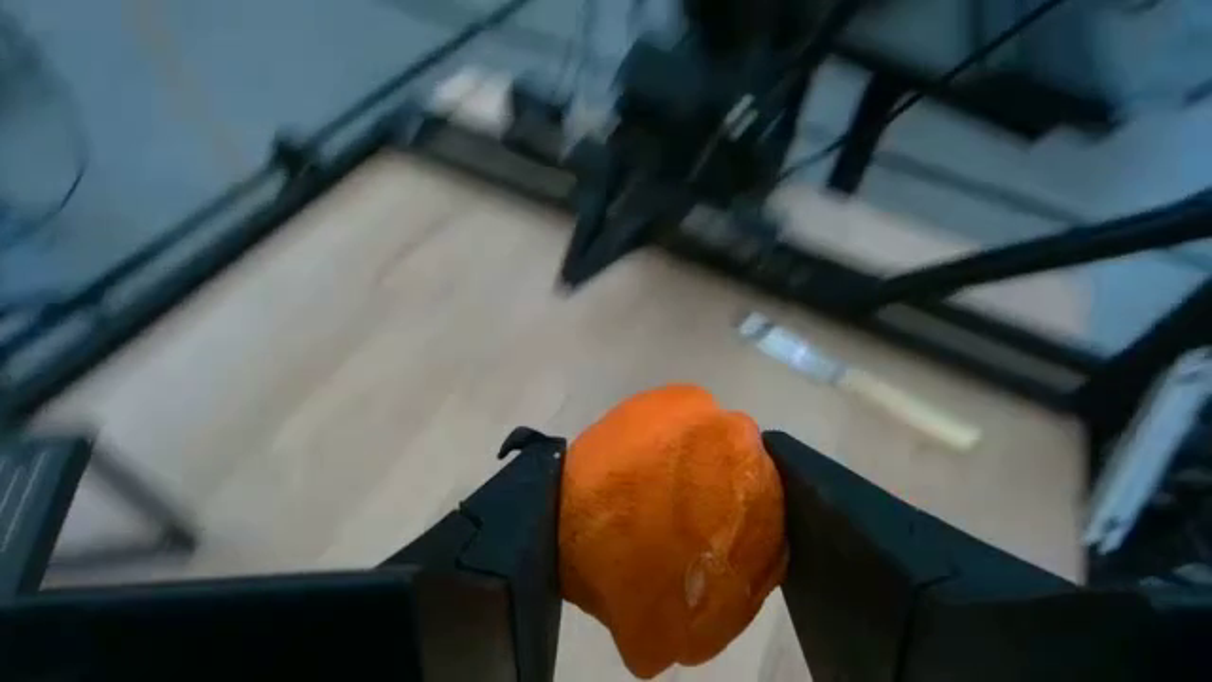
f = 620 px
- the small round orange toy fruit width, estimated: 3.5 centimeters
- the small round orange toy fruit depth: 8.2 centimeters
